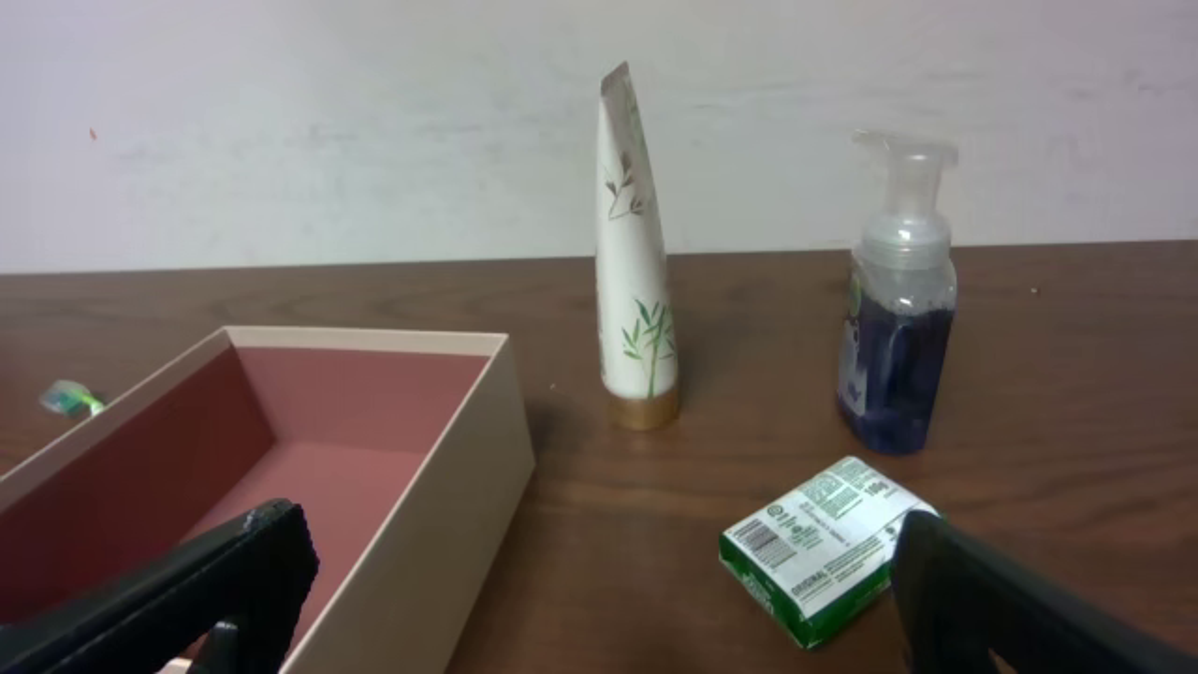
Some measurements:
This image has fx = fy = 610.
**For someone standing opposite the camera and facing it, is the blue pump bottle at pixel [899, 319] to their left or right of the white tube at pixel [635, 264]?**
Left

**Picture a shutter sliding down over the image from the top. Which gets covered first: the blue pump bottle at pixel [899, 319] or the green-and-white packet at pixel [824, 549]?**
The blue pump bottle

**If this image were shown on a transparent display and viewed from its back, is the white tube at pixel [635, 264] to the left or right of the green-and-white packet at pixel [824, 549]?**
Right

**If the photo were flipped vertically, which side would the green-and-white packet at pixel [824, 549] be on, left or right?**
Right

